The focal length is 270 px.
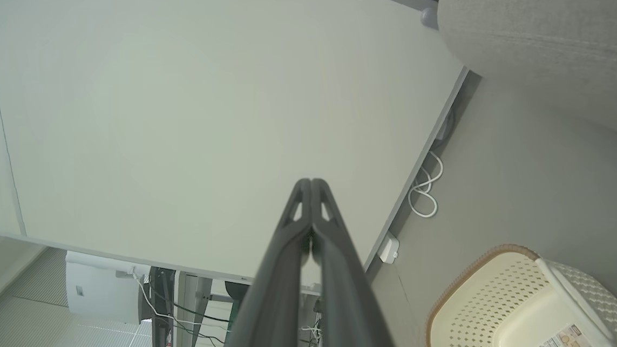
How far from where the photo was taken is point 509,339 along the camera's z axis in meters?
0.478

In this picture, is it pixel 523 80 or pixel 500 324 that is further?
pixel 500 324

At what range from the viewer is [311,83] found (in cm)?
67.7

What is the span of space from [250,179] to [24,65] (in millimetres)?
623

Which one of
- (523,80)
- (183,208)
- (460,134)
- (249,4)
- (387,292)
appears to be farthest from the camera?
(387,292)

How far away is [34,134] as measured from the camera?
0.704 m

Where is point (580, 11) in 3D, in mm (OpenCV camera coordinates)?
(180, -107, 159)

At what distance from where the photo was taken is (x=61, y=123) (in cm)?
69.5

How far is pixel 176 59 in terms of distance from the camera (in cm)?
63.8

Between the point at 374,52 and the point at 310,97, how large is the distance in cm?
19.5

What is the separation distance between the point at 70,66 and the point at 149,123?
216 millimetres

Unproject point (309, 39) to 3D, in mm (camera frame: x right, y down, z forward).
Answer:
(1, -321, 630)

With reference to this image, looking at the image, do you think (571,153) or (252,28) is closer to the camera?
(571,153)

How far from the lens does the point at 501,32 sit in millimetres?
240

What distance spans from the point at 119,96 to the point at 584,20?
2.776 feet

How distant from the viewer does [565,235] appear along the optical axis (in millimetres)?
433

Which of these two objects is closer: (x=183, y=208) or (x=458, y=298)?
(x=458, y=298)

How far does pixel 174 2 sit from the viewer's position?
58.2 cm

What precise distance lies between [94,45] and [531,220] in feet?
3.385

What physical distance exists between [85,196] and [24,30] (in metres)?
0.461

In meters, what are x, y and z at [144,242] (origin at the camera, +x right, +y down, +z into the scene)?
(-0.560, 0.236, 0.901)

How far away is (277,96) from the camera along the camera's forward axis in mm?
691

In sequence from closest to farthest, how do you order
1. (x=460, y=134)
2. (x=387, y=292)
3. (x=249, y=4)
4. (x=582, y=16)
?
1. (x=582, y=16)
2. (x=249, y=4)
3. (x=460, y=134)
4. (x=387, y=292)
